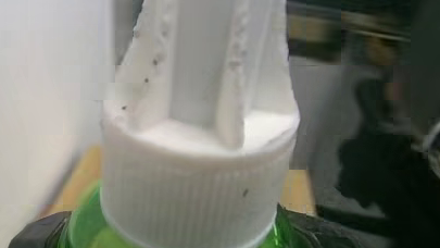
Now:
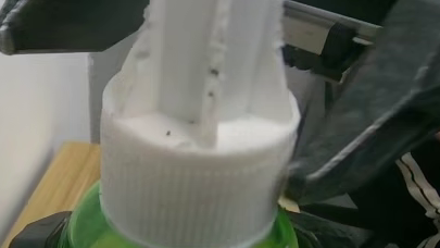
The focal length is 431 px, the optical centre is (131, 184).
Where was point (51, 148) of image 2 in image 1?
[81, 148]
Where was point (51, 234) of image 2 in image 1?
on the gripper
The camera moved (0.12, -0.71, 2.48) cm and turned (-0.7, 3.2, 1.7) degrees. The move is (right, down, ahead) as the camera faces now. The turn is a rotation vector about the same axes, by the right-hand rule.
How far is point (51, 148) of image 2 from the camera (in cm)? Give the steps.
Match in image 1: (81, 148)
Lens distortion: small
Without the rotation = (81, 148) rotated by (0.7, -3.2, -1.7) degrees = (55, 144)
Parallax in x = 55 - 51 = 4 px, too small to triangulate
Estimated depth ≈ 58.4 cm
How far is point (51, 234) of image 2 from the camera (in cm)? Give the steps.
Match in image 1: it moves with the camera, so can't triangulate
Estimated depth ≈ 7.6 cm
